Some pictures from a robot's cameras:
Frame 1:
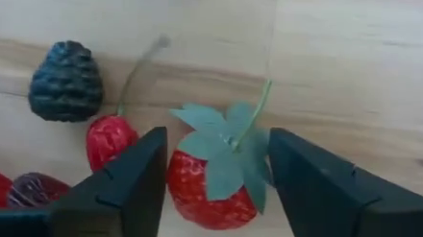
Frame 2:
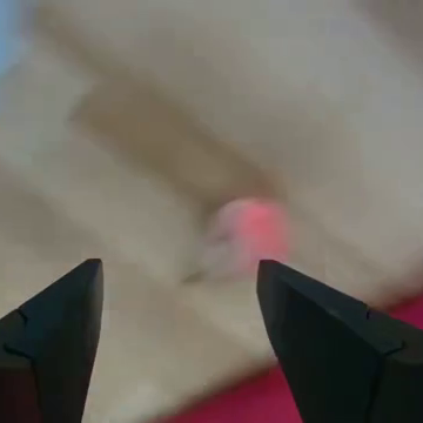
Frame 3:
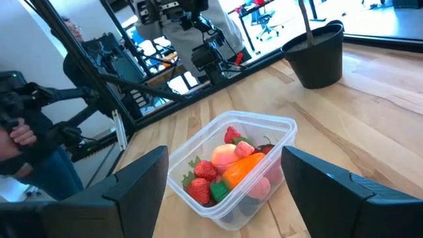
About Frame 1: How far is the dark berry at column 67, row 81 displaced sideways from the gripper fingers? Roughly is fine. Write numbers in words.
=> two inches to the left
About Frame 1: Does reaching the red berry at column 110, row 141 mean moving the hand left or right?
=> left
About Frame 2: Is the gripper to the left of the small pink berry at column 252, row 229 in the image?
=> yes
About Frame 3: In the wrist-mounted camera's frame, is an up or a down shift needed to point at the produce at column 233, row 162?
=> down
